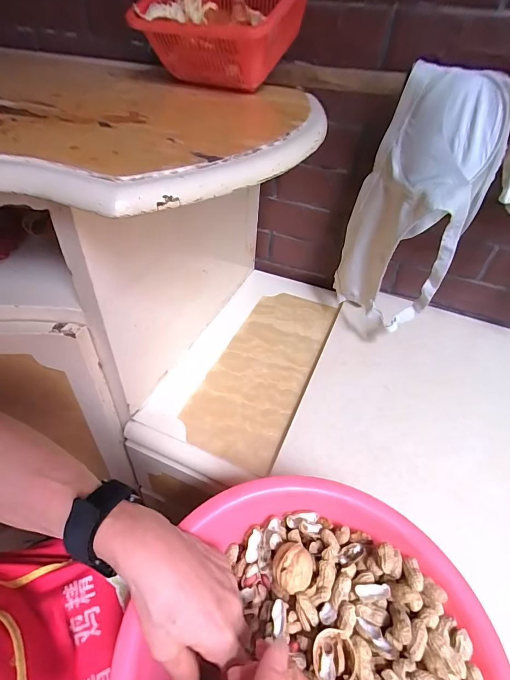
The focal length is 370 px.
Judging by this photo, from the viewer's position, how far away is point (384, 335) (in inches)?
25.10

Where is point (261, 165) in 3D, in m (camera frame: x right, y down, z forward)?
(0.004, -0.146, 0.325)

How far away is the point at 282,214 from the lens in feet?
2.35

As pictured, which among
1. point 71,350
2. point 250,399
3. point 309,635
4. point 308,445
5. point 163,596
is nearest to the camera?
point 163,596

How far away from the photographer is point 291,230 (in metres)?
0.73

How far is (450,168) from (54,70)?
0.66m

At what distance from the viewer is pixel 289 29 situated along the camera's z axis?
519 millimetres

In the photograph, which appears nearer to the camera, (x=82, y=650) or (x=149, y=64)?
(x=82, y=650)

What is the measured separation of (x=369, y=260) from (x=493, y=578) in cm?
42.8

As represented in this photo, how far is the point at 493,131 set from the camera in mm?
464

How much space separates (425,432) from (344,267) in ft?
1.01

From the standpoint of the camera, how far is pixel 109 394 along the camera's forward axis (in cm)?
46.0

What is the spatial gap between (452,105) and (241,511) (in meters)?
0.53

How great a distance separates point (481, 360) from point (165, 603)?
586 mm

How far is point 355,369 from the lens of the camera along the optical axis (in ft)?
1.88

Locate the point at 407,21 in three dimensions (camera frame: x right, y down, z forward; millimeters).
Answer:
(205, -429, 543)

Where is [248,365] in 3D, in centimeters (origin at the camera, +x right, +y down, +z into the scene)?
(-1.2, 4.3, 57.9)

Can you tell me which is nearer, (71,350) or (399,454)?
(71,350)

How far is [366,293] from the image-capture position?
59.2cm

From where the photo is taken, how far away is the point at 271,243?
768 millimetres

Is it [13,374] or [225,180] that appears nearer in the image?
[225,180]

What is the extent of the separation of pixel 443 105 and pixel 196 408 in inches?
19.40

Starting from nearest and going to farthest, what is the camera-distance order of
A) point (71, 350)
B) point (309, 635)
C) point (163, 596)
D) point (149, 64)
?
point (163, 596), point (309, 635), point (71, 350), point (149, 64)
